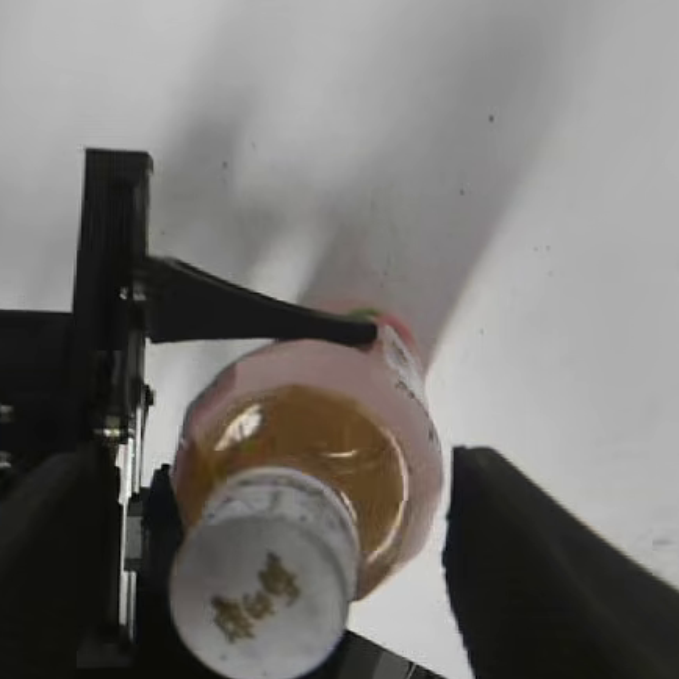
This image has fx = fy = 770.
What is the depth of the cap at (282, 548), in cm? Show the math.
Physical size: about 3.4 cm
Edge pixels: (220, 673), (317, 480)
Size in pixels = sqrt((317 - 220)^2 + (673 - 480)^2) = 216 px
Depth = focal length * physical size / size in pixels = 770 * 3.4 / 216 = 12.1 cm
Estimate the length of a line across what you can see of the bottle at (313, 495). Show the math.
Physical size: about 5.9 cm
Edge pixels: (175, 493), (438, 497)
Size in pixels = sqrt((438 - 175)^2 + (497 - 493)^2) = 263 px
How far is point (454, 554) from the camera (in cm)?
11.6
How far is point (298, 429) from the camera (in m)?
0.16
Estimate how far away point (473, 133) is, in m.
0.31
